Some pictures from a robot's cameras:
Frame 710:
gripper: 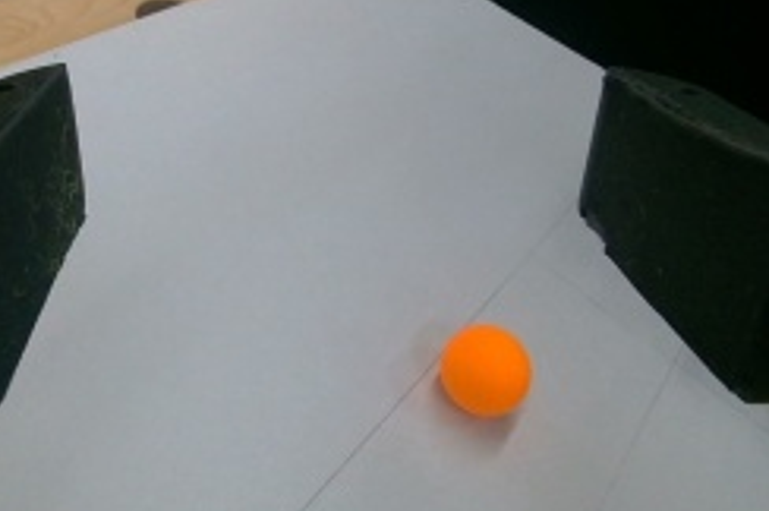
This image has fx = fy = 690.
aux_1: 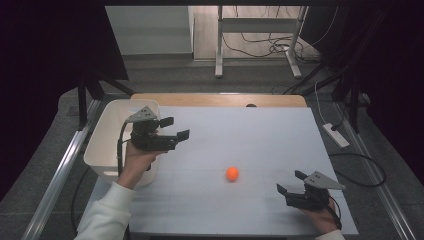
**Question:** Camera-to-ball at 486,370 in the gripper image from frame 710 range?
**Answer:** 29.6 centimeters

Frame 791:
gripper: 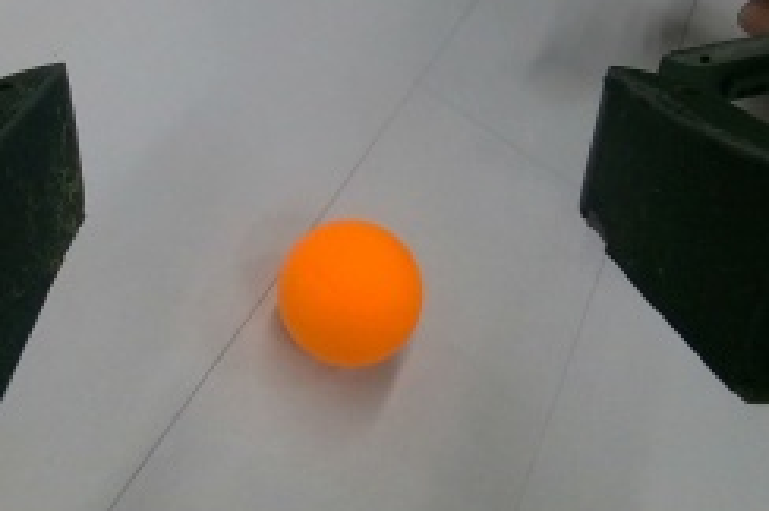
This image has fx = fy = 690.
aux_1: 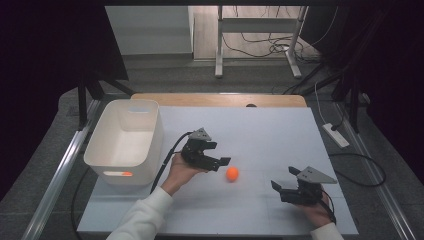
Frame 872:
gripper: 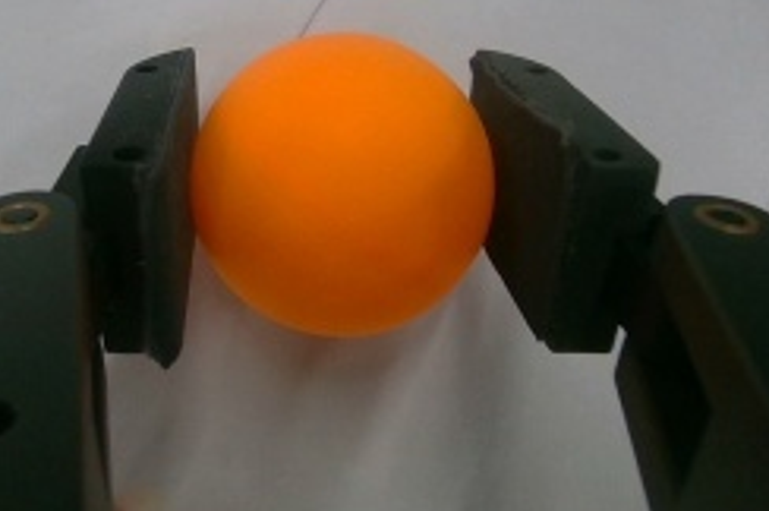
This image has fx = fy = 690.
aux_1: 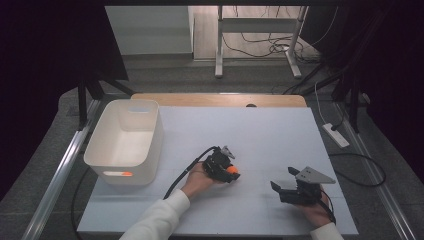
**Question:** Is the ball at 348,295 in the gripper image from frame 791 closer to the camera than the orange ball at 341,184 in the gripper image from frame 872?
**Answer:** no

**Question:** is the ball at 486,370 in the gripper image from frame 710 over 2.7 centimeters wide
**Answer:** yes

